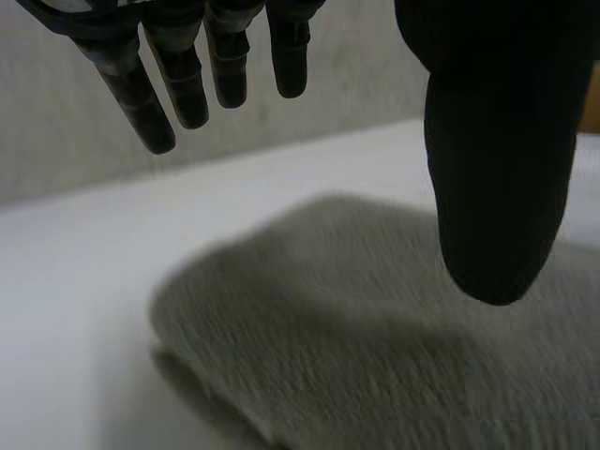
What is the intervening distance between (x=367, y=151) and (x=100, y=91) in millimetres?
430

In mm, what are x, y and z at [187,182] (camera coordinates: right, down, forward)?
(-182, -73, 588)

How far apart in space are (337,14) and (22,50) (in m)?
0.538

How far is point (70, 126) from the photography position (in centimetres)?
53.8

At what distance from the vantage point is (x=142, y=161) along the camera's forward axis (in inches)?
23.76

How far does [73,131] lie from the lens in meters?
0.543

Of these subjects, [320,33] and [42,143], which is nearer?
[42,143]

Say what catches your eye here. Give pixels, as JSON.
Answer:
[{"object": "towel", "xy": [375, 348]}]

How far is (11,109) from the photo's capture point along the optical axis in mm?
498

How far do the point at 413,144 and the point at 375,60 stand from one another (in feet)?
0.966

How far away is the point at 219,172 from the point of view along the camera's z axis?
24.41 inches

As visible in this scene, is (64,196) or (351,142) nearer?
(64,196)

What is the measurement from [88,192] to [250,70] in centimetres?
34.5

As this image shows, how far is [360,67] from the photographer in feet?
2.591

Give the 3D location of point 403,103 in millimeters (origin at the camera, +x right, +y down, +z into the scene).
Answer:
(247, -300, 882)

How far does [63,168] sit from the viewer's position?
546mm

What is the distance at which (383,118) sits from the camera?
2.816 ft
